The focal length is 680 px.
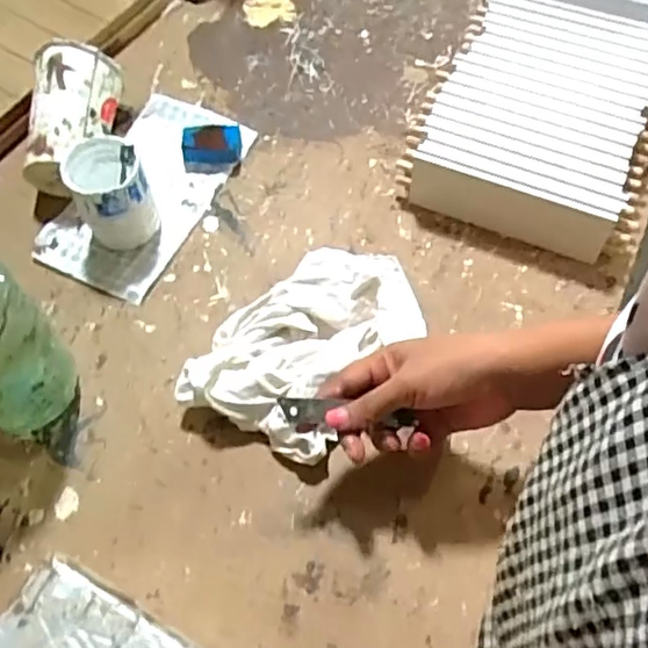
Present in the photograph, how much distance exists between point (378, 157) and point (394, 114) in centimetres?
6.7

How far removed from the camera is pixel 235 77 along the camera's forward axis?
767 mm

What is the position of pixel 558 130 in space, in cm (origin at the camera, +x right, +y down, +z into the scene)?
(20.9, -17.3, 60.9)

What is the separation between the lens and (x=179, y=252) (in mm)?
648

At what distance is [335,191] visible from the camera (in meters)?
0.671

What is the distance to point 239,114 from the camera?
73.4 cm

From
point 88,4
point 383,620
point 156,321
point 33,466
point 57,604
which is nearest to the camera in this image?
point 57,604

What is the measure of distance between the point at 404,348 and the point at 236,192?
0.294 meters

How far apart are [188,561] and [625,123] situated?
520 millimetres

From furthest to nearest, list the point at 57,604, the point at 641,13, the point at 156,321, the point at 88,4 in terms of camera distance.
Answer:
the point at 88,4 > the point at 641,13 > the point at 156,321 > the point at 57,604

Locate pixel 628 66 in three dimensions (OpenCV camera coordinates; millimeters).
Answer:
(288, -243, 644)

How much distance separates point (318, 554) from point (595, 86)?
1.583 ft

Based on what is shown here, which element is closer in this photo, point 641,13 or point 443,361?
point 443,361

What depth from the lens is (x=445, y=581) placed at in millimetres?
484

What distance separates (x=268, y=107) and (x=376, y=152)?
0.134 m

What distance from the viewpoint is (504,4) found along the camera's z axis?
0.705 metres

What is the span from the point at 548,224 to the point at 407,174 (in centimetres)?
13.8

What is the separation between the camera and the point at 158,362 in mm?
588

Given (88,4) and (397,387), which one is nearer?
(397,387)

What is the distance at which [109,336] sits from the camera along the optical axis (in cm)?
60.2

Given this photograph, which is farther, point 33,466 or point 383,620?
point 33,466

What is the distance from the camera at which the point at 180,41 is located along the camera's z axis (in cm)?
80.0

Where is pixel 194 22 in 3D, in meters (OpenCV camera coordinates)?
(-0.157, -0.365, 0.826)
